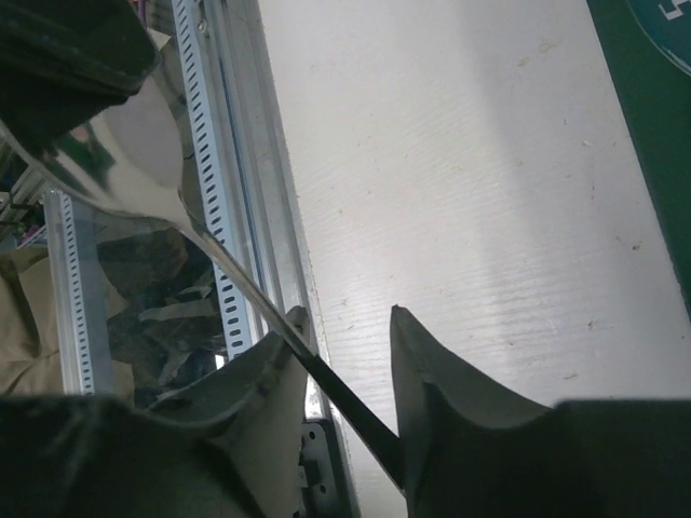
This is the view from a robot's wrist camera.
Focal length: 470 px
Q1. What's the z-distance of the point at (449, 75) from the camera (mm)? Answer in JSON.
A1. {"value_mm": 285}

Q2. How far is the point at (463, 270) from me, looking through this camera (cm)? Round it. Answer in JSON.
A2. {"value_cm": 28}

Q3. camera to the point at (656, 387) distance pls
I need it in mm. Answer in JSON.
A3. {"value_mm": 214}

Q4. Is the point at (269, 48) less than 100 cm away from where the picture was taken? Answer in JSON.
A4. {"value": true}

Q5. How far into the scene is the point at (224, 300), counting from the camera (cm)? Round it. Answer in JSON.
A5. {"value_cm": 45}

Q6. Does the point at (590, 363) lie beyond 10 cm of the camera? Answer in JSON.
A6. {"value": true}

